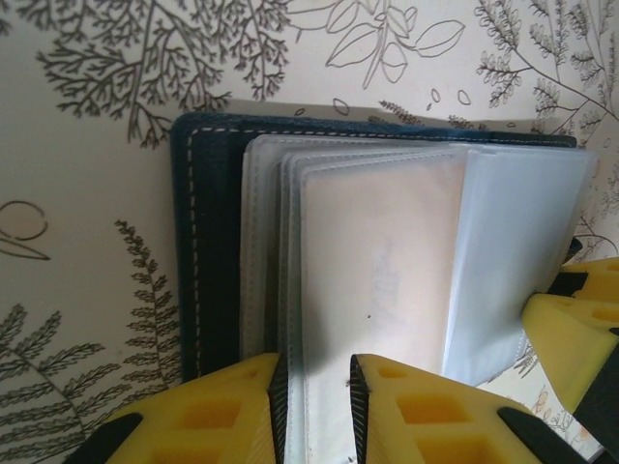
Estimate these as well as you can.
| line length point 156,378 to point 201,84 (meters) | 0.067 |
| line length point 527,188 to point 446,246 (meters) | 0.042 |
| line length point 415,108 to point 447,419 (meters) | 0.081 |
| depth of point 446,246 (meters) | 0.118 |
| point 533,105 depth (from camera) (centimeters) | 13.9 |
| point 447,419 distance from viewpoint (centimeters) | 7.0 |
